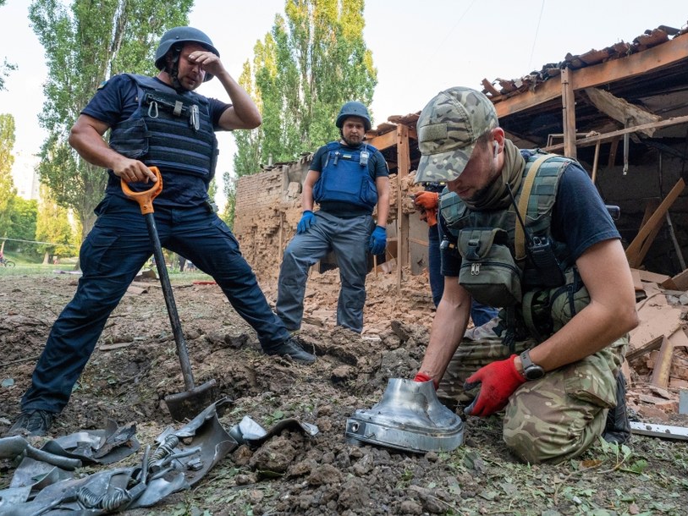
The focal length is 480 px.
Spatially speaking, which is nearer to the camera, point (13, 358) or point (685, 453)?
point (685, 453)

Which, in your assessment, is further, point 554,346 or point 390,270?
point 390,270

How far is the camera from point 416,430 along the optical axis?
1586 mm

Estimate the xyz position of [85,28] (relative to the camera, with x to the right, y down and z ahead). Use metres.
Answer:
(-8.31, -7.38, 15.81)

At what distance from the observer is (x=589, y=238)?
5.21ft

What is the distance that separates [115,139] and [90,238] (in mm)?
544

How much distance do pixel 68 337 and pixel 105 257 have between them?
0.40 metres

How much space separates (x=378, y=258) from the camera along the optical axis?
902cm

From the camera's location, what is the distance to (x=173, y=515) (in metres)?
1.35

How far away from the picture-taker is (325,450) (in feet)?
5.23

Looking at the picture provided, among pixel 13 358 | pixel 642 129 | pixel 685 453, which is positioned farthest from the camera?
pixel 642 129

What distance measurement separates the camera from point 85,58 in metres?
16.0

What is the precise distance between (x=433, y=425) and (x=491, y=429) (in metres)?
0.41

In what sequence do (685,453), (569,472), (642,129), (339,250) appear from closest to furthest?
(569,472), (685,453), (339,250), (642,129)

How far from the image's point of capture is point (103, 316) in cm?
237

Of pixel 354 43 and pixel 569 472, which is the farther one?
pixel 354 43

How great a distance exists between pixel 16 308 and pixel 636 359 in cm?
650

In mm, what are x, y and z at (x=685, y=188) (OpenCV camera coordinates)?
(4946, -1011, 6846)

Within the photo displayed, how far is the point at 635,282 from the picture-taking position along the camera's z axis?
18.3 ft

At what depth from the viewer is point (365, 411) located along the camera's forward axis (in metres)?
1.70

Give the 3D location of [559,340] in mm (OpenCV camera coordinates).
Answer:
(744, 284, 1644)

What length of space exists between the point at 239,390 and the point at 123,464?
818mm

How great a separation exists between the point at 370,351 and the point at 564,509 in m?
1.90
